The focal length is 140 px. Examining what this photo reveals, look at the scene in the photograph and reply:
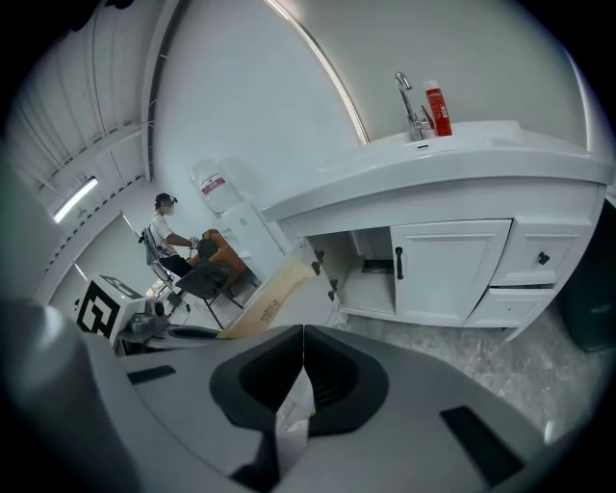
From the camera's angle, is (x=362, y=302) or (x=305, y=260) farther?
(x=362, y=302)

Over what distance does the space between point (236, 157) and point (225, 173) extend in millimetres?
213

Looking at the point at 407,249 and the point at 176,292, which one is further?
the point at 176,292

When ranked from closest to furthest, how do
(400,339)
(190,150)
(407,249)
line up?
1. (407,249)
2. (400,339)
3. (190,150)

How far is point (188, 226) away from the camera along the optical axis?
2481 millimetres

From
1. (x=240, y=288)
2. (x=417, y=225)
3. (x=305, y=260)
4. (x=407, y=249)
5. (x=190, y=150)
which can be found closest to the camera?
(x=417, y=225)

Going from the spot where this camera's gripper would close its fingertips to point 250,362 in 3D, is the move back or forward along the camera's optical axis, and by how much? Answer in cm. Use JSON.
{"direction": "back", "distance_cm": 5.1}

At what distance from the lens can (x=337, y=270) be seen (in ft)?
2.336

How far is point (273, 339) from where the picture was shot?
7.9 centimetres

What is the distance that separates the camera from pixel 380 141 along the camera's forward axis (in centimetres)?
53.1

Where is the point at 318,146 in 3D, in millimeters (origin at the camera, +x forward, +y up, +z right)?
(672, 551, 60)

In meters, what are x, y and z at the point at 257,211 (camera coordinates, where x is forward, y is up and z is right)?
(1.215, 0.348, -0.431)

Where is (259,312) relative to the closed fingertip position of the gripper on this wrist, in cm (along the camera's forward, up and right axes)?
(6.1, -2.3, -5.2)

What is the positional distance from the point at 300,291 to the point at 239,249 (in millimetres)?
962

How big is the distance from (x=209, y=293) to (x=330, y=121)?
149.0 cm

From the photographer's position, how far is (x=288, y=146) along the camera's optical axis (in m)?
0.737

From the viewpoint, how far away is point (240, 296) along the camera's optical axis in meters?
1.561

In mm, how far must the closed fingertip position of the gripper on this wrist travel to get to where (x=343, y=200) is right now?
258

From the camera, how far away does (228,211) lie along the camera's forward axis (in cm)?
105.2

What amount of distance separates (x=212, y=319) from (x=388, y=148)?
2174mm

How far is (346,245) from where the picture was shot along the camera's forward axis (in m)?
0.824

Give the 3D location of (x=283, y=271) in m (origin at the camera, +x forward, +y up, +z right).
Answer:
(0.200, -0.028, -0.032)

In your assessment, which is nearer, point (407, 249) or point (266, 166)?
point (407, 249)

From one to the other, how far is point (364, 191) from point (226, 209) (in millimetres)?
1166

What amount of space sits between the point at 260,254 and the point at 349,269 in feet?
2.604

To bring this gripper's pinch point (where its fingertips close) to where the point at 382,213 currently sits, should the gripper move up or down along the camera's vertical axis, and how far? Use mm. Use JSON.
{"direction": "up", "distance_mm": 136}

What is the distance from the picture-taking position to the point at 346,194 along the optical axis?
10.96 inches
